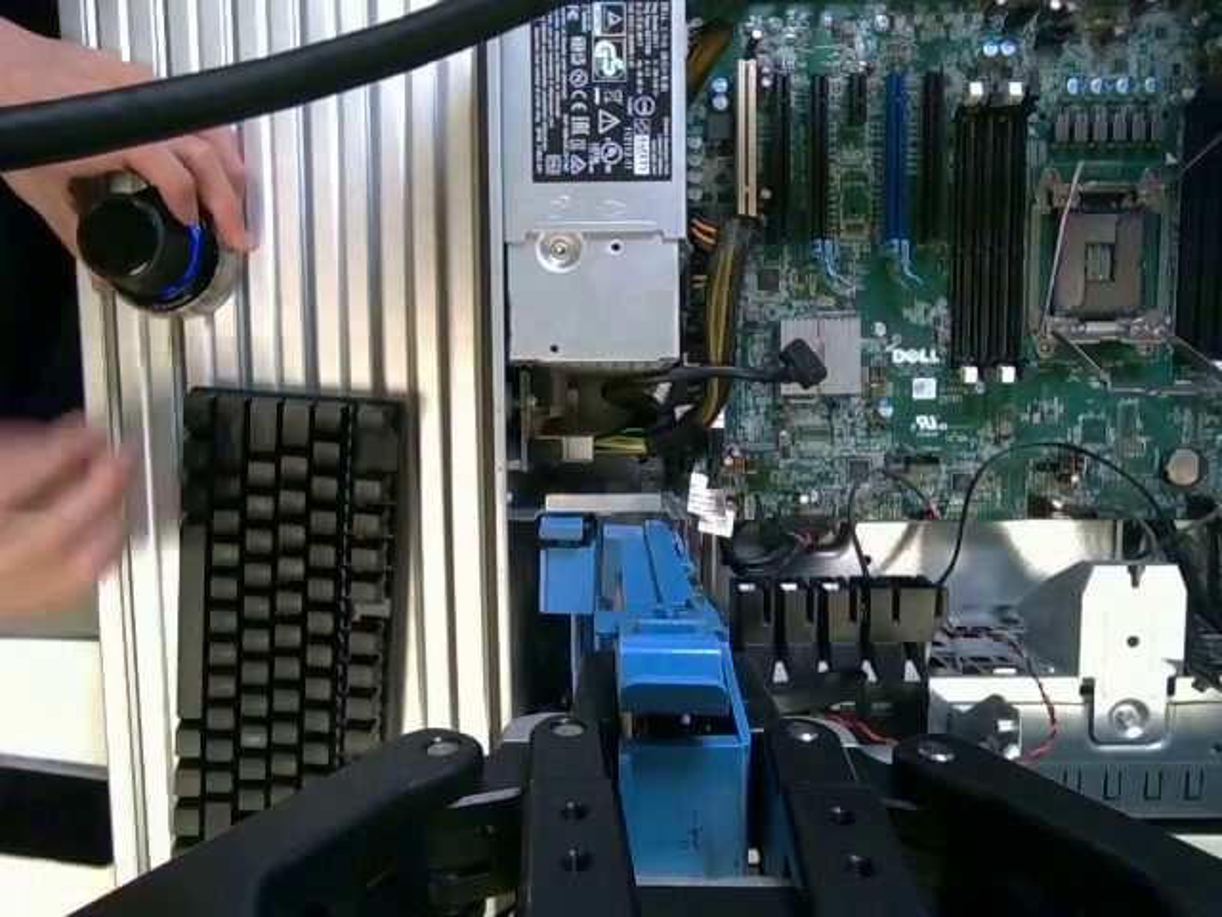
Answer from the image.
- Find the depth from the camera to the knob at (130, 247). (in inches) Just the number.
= 15.4
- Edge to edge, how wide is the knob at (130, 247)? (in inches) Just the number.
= 2.2
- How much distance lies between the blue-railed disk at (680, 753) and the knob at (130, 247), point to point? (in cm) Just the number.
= 41.5
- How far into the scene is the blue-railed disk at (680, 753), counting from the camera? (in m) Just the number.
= 0.112
